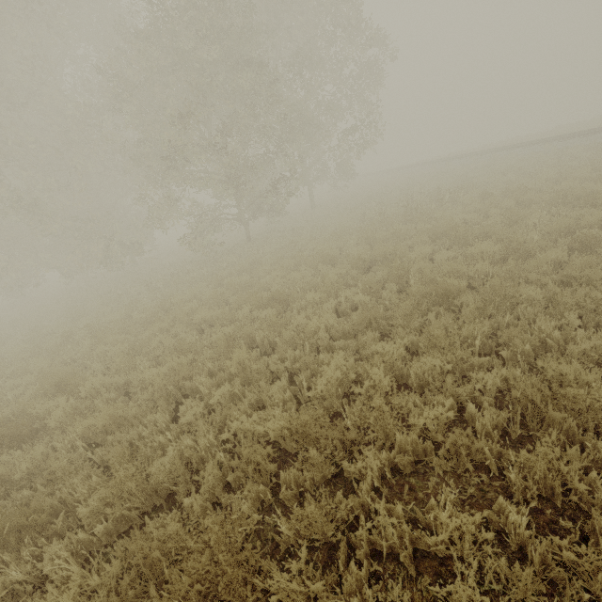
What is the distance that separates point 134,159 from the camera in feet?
47.6

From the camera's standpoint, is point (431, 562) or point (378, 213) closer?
point (431, 562)

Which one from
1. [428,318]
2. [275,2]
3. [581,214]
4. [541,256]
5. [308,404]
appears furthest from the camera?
[275,2]

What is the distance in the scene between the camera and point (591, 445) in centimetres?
291

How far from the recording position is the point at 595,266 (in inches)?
215

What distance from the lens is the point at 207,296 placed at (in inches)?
416

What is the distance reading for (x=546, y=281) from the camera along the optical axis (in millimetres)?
5547

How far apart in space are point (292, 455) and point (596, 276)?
5788 millimetres

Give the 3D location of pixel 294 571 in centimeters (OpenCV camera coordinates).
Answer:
(-5, 223, 248)

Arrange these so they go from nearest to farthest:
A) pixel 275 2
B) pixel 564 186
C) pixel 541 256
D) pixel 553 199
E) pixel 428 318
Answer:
pixel 428 318 < pixel 541 256 < pixel 553 199 < pixel 564 186 < pixel 275 2

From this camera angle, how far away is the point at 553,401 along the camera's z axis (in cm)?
316

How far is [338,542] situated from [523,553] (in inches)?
62.5

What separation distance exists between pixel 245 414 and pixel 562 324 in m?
5.22

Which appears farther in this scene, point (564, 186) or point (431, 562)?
point (564, 186)

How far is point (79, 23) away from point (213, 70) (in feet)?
34.6

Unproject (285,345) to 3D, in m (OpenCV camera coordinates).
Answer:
(-0.32, 0.92, 6.18)

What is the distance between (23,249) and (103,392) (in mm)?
17824

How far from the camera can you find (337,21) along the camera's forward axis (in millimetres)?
18359

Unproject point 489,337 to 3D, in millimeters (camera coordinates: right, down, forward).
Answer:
(3209, 616, 5121)

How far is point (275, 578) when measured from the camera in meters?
2.36

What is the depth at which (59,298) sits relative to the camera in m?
18.2

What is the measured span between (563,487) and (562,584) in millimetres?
870

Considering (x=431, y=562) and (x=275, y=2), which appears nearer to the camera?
(x=431, y=562)
